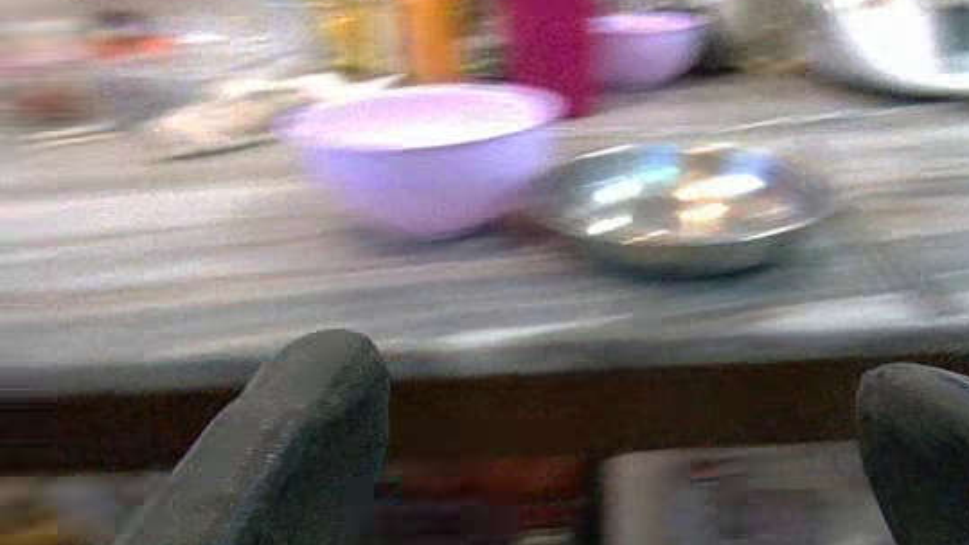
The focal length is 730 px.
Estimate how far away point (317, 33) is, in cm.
84.9
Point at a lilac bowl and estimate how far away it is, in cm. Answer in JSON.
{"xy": [437, 160], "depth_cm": 35.4}
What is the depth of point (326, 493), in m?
0.08
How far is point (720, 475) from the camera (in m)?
0.91
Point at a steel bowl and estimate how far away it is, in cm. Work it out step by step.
Pixel: (653, 207)
Edge pixels: (536, 206), (825, 214)
Apparent size = √((825 - 536)² + (214 - 206)²) = 289 px
Real size ≈ 15.2 cm
Depth = focal length · real size / apparent size = 730 · 15.2 / 289 = 38.4 cm
